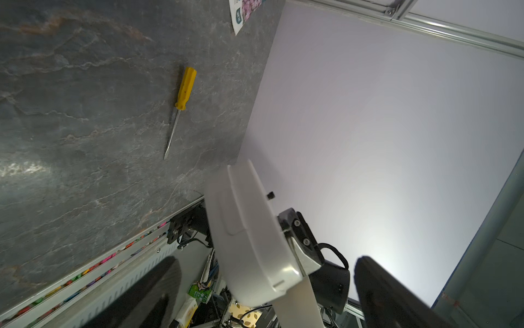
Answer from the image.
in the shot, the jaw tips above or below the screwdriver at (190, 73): below
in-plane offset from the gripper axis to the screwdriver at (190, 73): left: 12 centimetres, up: 7 centimetres
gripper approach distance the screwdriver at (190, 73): 27 centimetres
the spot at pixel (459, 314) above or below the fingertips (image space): below
